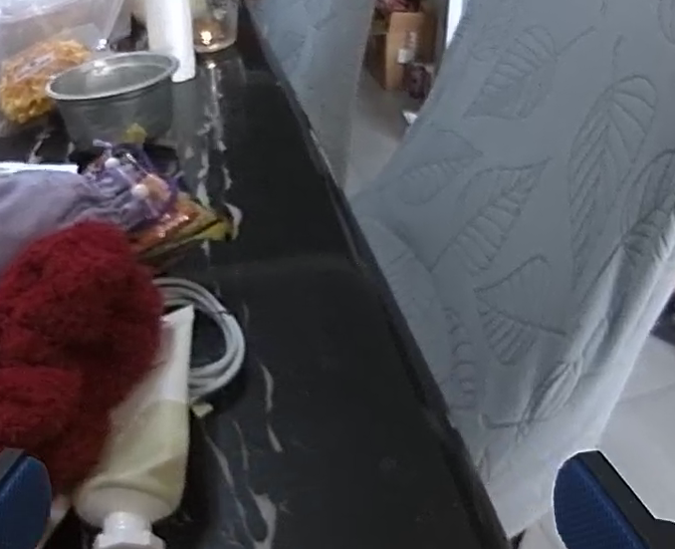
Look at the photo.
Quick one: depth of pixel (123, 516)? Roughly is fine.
7 in
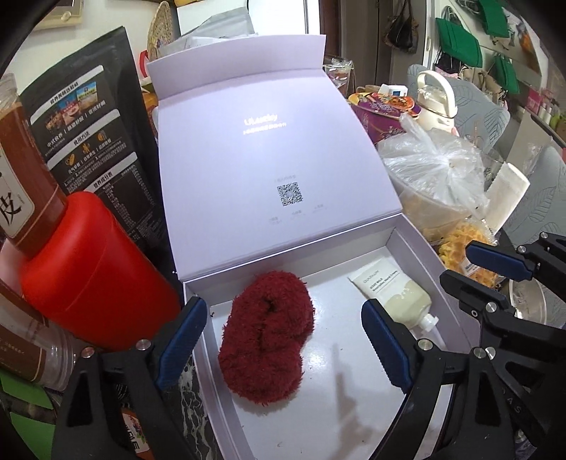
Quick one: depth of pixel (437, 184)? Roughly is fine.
7 in
